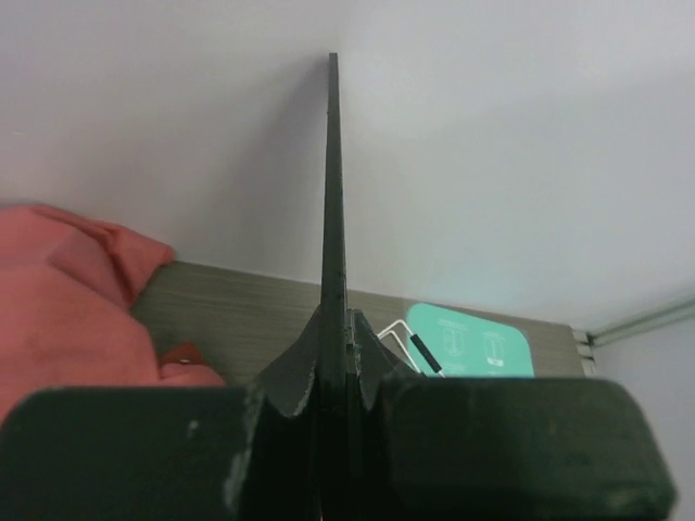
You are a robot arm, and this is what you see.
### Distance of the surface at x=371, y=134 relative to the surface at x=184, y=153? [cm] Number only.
16.8

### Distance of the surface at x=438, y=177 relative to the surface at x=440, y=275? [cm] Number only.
22.0

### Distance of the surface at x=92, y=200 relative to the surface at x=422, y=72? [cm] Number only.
34.3

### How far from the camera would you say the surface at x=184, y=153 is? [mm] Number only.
378

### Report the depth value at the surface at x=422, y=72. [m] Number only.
0.316

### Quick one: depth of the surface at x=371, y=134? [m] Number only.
0.368

